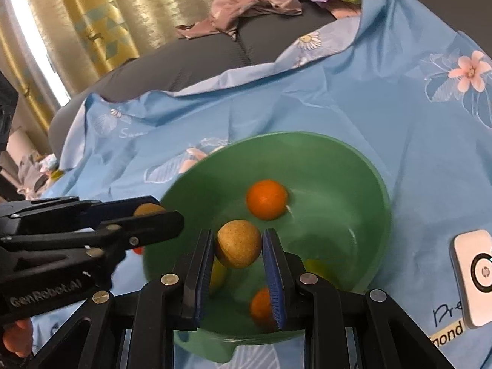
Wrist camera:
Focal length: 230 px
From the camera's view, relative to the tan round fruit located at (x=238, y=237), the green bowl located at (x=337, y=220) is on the right.
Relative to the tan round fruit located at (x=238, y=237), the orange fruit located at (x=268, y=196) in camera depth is farther.
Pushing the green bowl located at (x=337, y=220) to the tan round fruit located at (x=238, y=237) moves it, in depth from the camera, closer
